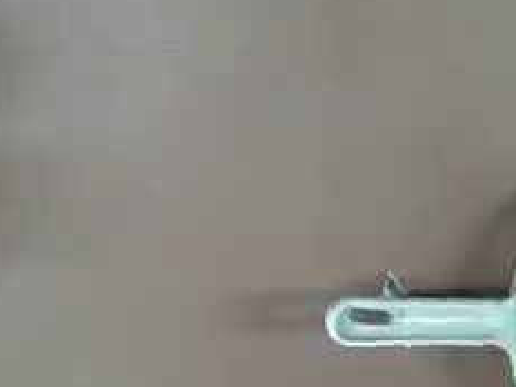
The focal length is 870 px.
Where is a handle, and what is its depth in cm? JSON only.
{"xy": [356, 321], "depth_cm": 62.2}
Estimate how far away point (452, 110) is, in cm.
61.9
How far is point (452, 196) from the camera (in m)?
0.629
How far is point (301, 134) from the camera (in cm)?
62.4
